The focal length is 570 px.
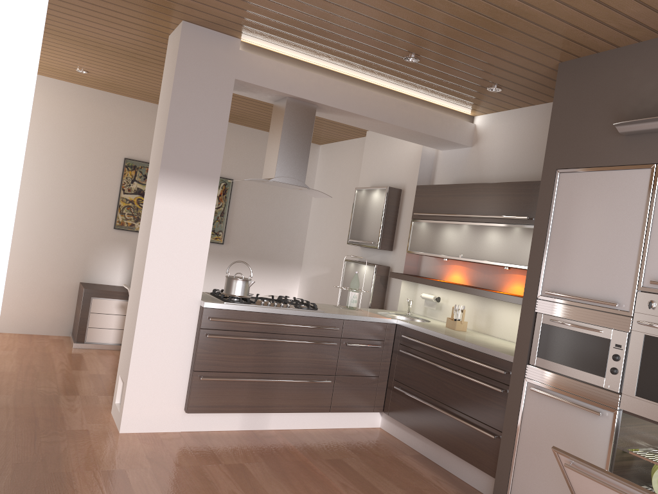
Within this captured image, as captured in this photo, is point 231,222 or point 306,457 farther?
point 231,222

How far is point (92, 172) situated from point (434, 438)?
4533mm

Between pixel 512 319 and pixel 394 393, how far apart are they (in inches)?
42.3

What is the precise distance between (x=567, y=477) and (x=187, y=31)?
3.36 meters

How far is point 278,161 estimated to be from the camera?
13.6 ft

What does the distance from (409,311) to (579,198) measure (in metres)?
2.20

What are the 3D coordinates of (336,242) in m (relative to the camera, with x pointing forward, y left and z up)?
(6.76, -0.09, 0.05)

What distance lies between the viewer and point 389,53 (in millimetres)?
3702

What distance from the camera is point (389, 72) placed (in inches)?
161

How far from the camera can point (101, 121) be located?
622 centimetres

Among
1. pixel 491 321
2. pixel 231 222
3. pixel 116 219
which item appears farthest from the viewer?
pixel 231 222

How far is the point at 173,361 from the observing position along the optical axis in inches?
150

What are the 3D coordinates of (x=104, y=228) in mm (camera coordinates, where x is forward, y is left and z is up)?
(6309, 2487, 210)

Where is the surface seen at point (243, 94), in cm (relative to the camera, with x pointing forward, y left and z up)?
(428, 64, 115)

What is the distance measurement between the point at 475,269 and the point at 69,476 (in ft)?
10.6

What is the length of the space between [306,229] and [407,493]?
446 cm

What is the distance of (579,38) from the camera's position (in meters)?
3.04

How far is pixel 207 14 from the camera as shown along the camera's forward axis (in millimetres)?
3519

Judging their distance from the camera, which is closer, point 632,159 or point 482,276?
point 632,159

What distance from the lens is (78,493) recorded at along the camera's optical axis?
9.29ft

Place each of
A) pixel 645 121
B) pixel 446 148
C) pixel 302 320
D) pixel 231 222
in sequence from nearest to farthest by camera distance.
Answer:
pixel 645 121, pixel 302 320, pixel 446 148, pixel 231 222

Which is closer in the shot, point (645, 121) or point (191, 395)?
point (645, 121)

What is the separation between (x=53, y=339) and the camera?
19.5 feet
